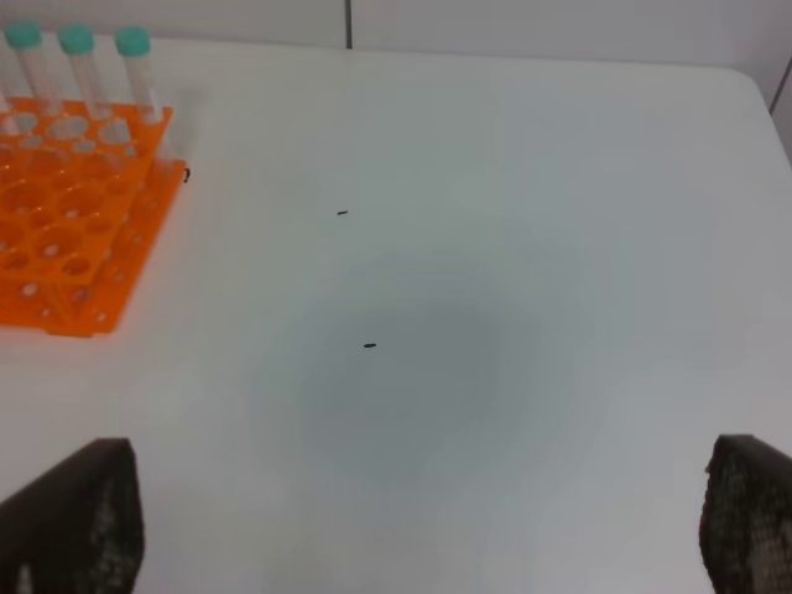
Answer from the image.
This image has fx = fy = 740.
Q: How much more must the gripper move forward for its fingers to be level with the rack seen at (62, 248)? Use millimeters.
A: 332
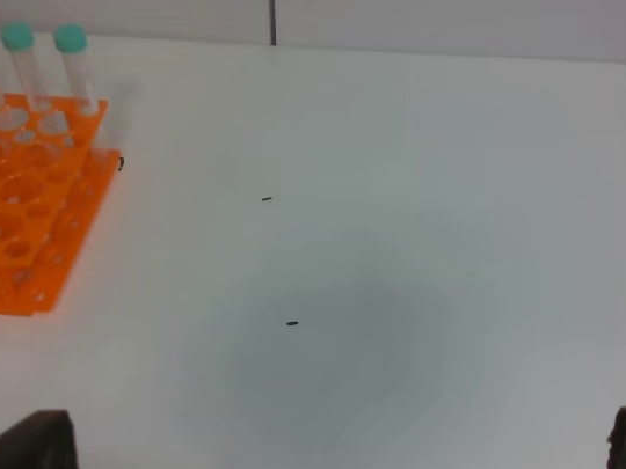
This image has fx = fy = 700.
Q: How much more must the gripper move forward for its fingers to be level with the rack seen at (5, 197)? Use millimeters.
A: 358
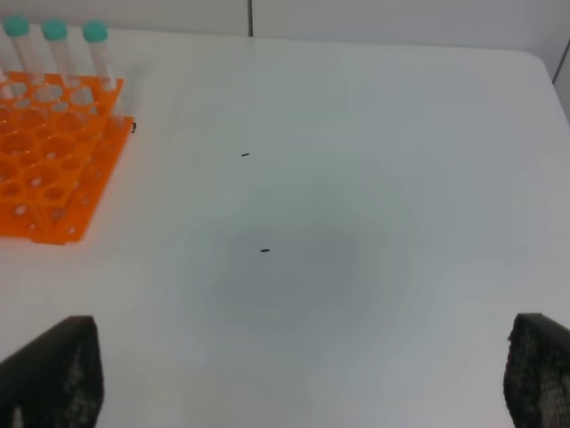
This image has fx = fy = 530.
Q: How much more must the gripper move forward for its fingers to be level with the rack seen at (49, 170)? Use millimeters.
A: 337
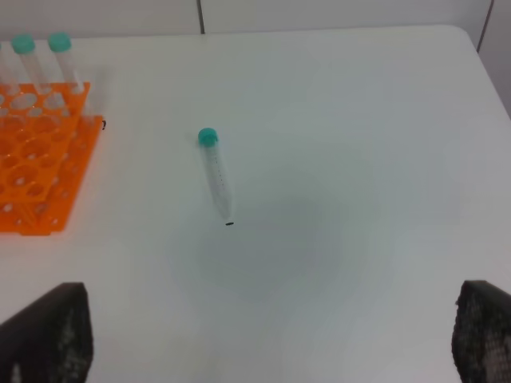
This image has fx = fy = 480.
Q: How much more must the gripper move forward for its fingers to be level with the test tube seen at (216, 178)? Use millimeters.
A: 371
